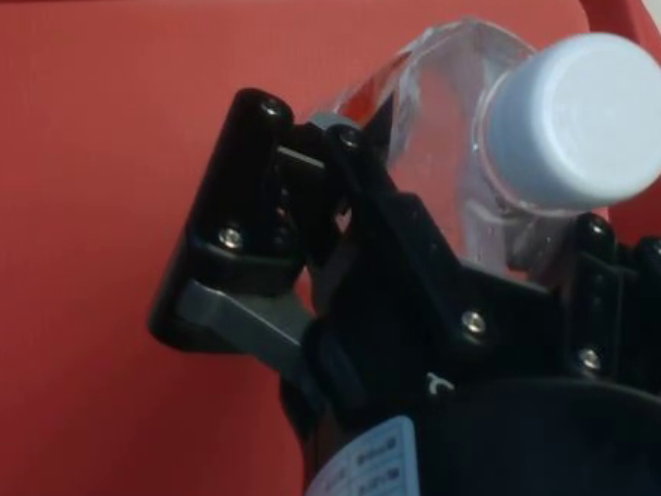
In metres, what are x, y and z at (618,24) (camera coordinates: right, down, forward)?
(0.131, -0.102, 0.422)

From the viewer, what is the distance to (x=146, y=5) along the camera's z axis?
38.8cm

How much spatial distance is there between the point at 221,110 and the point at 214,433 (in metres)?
0.137

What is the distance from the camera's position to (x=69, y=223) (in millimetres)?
375

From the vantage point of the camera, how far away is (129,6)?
0.387 meters

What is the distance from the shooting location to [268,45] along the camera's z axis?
1.306ft

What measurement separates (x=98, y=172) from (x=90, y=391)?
0.296ft

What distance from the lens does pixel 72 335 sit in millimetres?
373

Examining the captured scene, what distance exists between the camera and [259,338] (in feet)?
0.533

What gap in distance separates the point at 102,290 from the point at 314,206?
0.216 metres

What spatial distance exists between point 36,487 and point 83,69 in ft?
0.560

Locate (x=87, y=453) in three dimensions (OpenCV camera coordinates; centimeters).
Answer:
(-9.9, 8.3, 37.1)

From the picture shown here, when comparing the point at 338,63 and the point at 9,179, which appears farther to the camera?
the point at 338,63

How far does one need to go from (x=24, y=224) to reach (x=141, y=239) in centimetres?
4.6

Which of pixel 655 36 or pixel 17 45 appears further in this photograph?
pixel 655 36

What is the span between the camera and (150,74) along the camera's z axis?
1.268ft

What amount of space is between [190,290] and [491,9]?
29.9cm

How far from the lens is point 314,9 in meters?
0.404

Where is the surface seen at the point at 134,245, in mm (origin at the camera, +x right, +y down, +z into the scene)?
(-82, -1, 380)

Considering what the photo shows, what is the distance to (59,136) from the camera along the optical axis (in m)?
0.376
